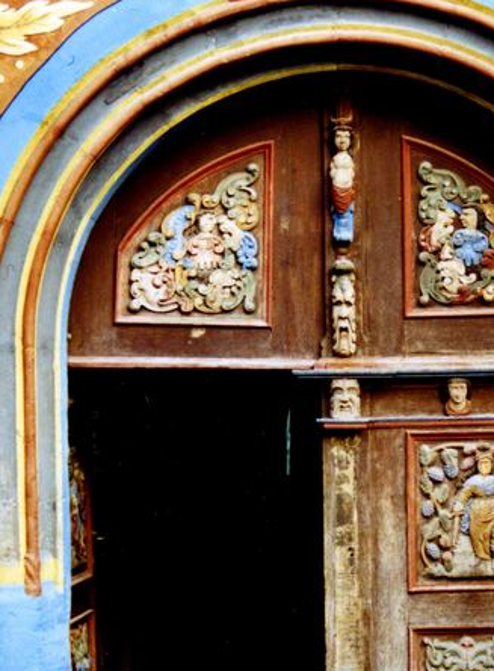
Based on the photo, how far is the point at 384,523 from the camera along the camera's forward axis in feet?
24.9

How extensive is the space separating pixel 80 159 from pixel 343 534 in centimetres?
204

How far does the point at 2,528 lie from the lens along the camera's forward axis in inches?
287

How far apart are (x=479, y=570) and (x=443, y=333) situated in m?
1.08

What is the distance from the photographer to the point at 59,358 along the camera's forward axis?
24.2 ft

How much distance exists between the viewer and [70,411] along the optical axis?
25.7 ft

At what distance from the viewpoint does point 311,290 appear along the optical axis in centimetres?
758

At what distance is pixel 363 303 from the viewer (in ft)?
24.9

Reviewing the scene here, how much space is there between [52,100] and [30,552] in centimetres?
195

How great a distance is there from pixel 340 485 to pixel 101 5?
93.8 inches

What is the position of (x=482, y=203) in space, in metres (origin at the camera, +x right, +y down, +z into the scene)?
(1.07, -0.60, 7.54)

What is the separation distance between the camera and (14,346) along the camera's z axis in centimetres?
729

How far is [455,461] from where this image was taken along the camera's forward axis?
753 centimetres

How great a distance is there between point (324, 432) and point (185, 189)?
4.18 feet

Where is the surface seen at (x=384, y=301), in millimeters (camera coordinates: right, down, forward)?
(624, -154, 7572)

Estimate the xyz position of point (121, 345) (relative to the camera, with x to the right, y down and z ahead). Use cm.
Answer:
(-57, 4, 760)

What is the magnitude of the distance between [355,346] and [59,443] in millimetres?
1383

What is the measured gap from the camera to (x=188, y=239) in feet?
24.9
